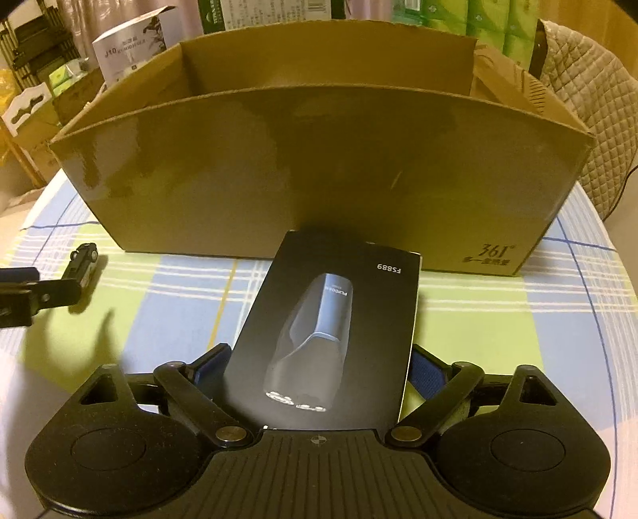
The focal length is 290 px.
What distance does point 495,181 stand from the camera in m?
0.125

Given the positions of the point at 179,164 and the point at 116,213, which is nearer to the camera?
the point at 179,164

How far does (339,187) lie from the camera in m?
0.145

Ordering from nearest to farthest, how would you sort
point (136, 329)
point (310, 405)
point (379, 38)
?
point (310, 405) < point (136, 329) < point (379, 38)

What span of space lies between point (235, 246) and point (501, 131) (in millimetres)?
175

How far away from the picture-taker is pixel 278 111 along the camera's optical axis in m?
0.112

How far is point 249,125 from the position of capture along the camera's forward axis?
0.119 m

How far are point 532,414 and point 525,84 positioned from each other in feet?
0.694

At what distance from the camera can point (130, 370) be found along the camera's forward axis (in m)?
0.168

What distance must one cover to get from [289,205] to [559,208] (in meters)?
0.160

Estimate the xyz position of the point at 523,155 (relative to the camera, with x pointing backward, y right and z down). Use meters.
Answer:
(-0.108, 0.097, -0.057)

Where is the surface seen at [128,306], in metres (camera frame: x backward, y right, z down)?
(-0.198, -0.148, 0.023)

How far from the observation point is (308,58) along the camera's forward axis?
25.2cm

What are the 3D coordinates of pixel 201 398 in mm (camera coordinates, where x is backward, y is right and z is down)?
(-72, -32, 33)

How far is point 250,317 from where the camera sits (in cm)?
12.6

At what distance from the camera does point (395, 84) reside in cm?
26.4

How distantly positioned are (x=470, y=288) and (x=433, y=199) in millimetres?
83

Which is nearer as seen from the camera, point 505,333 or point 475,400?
point 475,400

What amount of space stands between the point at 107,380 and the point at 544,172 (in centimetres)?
20.2

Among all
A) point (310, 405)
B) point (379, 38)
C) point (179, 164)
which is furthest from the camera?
point (379, 38)

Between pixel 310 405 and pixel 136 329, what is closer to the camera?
pixel 310 405

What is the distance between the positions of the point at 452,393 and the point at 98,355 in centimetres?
22.8

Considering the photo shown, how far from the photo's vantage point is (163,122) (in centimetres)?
11.7
